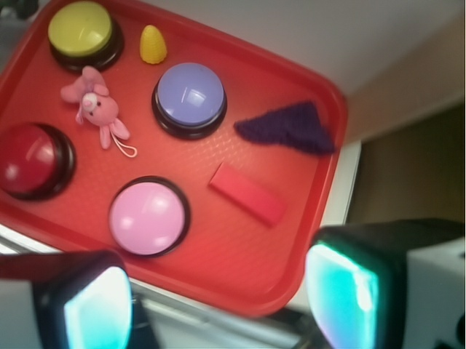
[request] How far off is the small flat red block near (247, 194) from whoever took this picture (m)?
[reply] That's 0.282 m.
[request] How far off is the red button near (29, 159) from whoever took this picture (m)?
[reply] That's 0.224 m.
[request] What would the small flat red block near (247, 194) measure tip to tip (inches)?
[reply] It's about 3.7 in long.
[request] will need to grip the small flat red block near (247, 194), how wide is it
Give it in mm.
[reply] Around 33 mm, I'd say.
